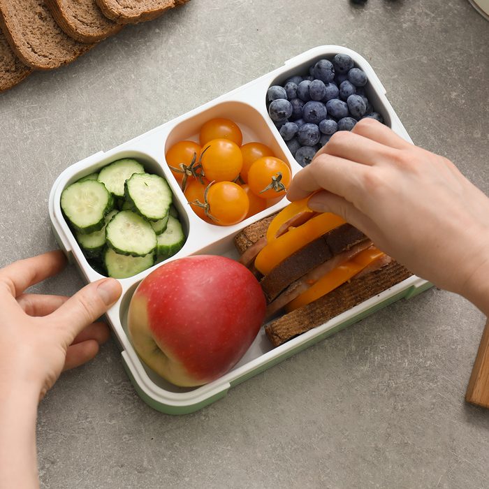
How far does the yellow bell pepper slice at (335, 278) extend at its longest?
A. 36 millimeters B. 66 millimeters
Answer:
B. 66 millimeters
Does the red apple measure less than 160 millimeters from side to side?
A. No B. Yes
Answer:
B. Yes
What's the depth of the dark brown bread at (334, 303) in this frame?
A. 980 millimeters B. 586 millimeters
Answer:
B. 586 millimeters
How long is the dark brown bread at (334, 303), measured along its longest visible side?
A. 92 millimeters B. 192 millimeters C. 44 millimeters D. 402 millimeters
Answer:
A. 92 millimeters
Calculate the distance from the dark brown bread at (334, 303) to the red apple at (195, 318).
A. 43 millimeters B. 64 millimeters C. 137 millimeters D. 93 millimeters
Answer:
D. 93 millimeters
Can you estimate how wide the sandwich actually is?
A. 151 millimeters B. 22 millimeters C. 42 millimeters D. 79 millimeters
Answer:
D. 79 millimeters
Camera distance of the pile of blueberries?
A. 2718 millimeters B. 609 millimeters C. 1286 millimeters
Answer:
B. 609 millimeters
